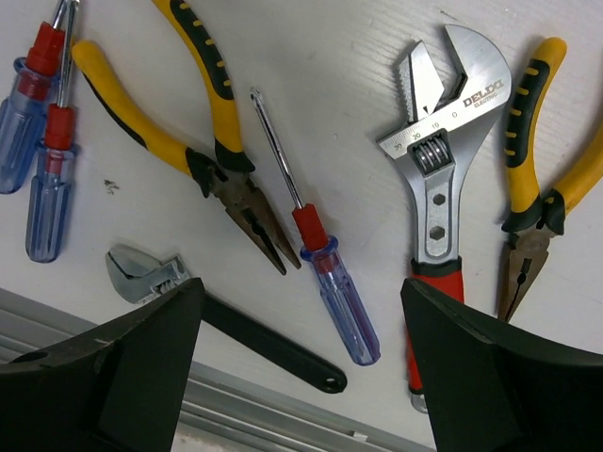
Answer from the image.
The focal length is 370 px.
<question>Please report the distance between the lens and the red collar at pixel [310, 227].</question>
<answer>20.9 centimetres</answer>
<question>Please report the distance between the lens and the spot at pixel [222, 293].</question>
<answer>25.1 centimetres</answer>
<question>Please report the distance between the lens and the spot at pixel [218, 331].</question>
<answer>26.6 centimetres</answer>
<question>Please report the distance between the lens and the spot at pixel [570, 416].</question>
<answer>5.7 centimetres</answer>
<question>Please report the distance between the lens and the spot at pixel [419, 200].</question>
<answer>20.7 centimetres</answer>
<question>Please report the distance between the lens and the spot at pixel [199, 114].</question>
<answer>20.1 centimetres</answer>
